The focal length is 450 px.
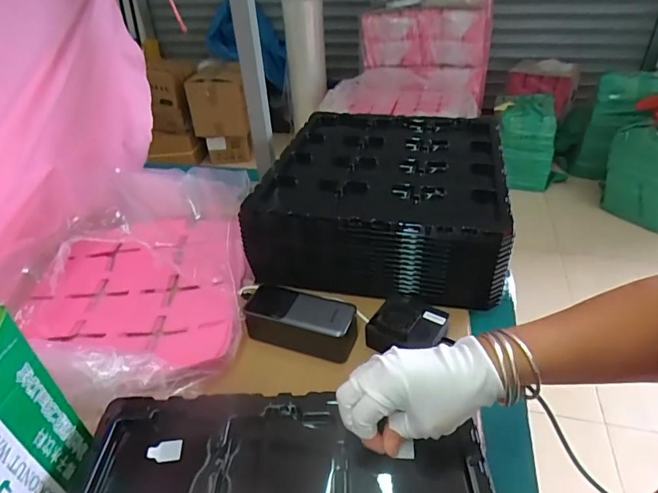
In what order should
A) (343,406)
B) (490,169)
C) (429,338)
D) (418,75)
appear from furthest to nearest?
(418,75) → (490,169) → (429,338) → (343,406)

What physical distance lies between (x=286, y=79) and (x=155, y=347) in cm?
209.4

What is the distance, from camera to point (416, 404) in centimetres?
35.8

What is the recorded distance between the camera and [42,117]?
609mm

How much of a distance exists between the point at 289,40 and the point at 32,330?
193.5 cm

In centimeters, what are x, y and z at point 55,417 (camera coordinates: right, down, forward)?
(-23.8, 14.9, 39.5)

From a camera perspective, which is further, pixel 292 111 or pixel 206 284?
pixel 292 111

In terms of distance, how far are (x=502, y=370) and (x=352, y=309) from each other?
191 millimetres

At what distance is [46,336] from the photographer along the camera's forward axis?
0.561 m

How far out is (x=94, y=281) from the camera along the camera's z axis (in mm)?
658

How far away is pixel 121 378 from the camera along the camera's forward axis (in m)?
0.457

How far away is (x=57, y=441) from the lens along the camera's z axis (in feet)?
1.302

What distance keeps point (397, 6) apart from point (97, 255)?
7.790 feet

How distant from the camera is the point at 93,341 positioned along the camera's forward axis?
55.3 centimetres

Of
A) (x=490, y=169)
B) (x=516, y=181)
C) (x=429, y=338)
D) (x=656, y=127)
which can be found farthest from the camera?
(x=516, y=181)

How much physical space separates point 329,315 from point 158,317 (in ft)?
0.776

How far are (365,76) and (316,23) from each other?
45.4 centimetres

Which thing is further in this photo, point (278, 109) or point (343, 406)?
point (278, 109)

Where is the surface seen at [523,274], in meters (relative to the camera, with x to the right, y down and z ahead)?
(0.803, 0.117, 1.872)

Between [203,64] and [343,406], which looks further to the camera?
[203,64]

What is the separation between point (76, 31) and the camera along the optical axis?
0.627 meters

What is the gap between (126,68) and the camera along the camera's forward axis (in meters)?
0.764

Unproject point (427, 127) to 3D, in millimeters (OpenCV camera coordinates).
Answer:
(178, -215, 818)
